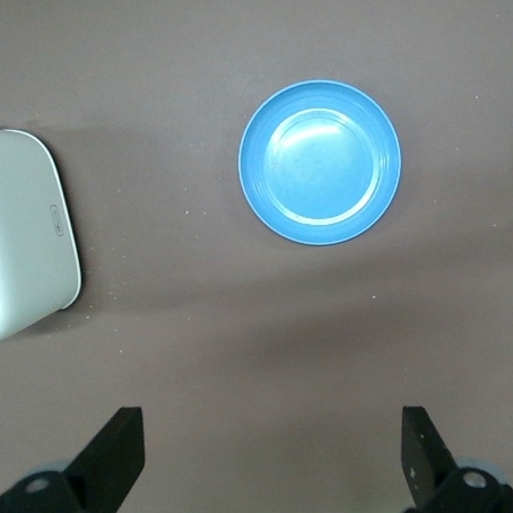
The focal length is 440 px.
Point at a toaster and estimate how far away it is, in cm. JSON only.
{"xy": [8, 262], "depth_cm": 43.2}
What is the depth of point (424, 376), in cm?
61.2
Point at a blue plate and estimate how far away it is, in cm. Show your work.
Location: (319, 157)
Edge pixels: (319, 80), (319, 244)
Span in the image = 244 - 80 = 164 px
Real span ≈ 20.0 cm
Distance from the camera = focal length × real span / span in the image = 440 × 20.0 / 164 = 53.7 cm
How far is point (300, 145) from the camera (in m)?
0.548
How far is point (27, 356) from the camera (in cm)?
59.9
